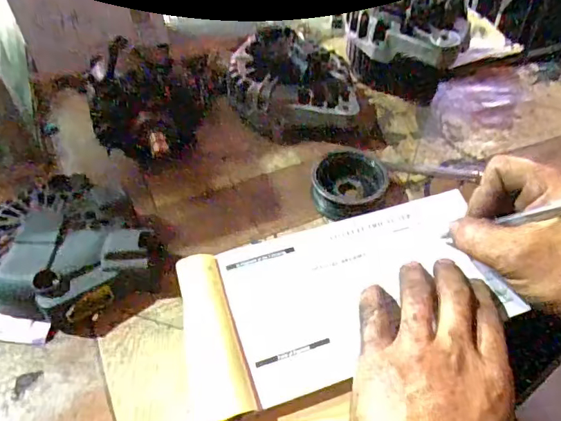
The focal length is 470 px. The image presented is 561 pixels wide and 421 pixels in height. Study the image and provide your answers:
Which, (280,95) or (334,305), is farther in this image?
(280,95)

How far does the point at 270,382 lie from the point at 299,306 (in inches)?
2.14

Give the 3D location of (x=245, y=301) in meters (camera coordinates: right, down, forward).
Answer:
(-0.024, 0.062, 0.324)

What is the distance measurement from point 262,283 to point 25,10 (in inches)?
14.25

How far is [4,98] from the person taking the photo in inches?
14.34

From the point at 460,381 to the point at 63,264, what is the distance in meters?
0.254

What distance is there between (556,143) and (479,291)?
0.754ft

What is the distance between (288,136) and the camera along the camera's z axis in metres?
0.440

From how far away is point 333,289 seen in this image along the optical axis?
330mm

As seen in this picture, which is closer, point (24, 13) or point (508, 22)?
point (24, 13)

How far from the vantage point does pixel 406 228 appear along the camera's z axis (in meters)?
0.357

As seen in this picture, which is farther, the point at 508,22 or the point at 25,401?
the point at 508,22

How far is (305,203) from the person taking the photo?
0.395m

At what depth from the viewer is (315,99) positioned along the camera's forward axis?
427 millimetres

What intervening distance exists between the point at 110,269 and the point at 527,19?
184.4 cm

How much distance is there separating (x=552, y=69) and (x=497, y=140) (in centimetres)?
149.2

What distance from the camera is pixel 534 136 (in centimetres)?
45.8

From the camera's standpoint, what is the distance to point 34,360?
310mm

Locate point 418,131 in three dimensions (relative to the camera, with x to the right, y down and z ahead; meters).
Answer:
(0.137, -0.078, 0.454)

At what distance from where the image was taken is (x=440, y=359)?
0.846 ft

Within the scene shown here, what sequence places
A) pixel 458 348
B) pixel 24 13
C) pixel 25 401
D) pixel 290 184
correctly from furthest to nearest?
pixel 24 13 > pixel 290 184 > pixel 25 401 > pixel 458 348

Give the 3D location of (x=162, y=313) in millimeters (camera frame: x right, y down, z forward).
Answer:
(-81, 71, 330)

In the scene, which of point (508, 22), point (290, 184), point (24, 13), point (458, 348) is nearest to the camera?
point (458, 348)
